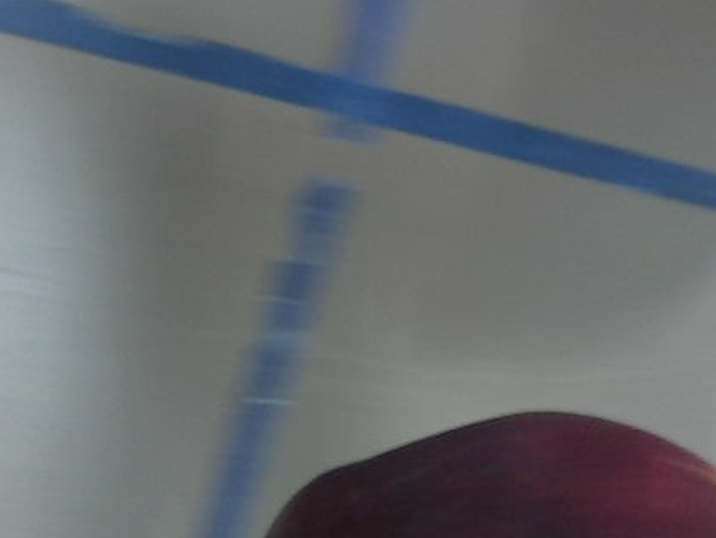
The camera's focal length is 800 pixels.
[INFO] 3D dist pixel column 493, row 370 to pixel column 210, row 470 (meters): 0.088
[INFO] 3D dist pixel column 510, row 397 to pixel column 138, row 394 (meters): 0.106
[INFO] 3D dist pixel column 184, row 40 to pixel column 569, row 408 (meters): 0.146
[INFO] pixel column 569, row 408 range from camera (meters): 0.233
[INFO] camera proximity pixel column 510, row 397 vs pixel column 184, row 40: pixel column 184, row 40
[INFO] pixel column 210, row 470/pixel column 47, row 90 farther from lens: pixel column 210, row 470
